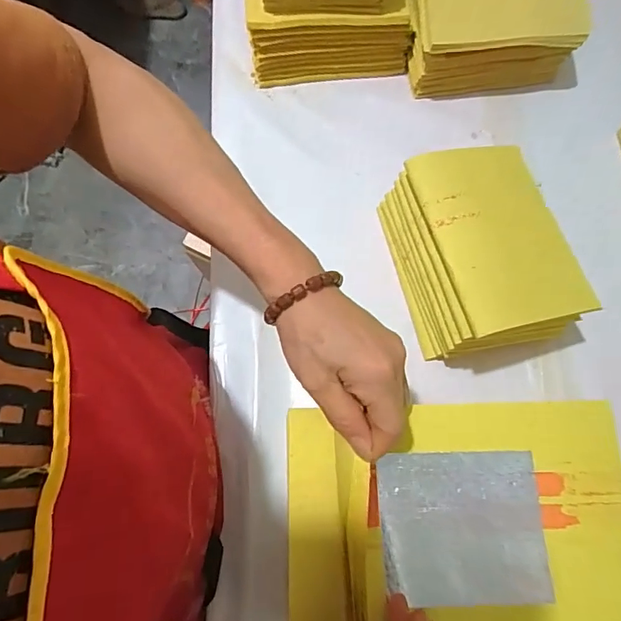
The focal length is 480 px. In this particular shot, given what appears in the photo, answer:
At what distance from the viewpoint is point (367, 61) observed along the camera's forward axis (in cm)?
52.0

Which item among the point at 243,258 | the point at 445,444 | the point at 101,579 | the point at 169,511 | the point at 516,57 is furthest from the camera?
the point at 516,57

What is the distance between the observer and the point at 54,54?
0.252 m

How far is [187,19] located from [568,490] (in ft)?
6.493

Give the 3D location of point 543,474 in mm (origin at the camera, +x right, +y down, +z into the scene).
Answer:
(156, 110, 322)

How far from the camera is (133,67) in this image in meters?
0.293

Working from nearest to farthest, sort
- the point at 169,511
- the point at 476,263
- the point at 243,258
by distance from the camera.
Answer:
the point at 169,511
the point at 243,258
the point at 476,263

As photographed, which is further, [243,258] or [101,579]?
[243,258]

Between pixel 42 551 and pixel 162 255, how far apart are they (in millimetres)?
1329

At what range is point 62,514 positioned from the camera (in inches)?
6.92

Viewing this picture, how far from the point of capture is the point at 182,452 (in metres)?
0.279

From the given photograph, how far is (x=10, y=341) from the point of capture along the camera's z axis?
0.171m

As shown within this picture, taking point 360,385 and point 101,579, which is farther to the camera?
point 360,385

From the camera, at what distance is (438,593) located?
30.0 centimetres

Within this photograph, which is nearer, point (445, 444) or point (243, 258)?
point (243, 258)

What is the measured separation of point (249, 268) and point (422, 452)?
17.1 centimetres

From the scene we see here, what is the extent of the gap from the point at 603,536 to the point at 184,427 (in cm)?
27.6

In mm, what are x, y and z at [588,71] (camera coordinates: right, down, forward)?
(352, -302, 607)

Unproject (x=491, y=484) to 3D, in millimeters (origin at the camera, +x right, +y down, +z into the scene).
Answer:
(121, 117, 321)

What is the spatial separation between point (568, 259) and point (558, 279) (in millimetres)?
22

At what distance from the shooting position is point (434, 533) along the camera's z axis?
1.026 ft

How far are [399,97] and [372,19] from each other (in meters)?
0.094

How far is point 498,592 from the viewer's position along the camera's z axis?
300 millimetres
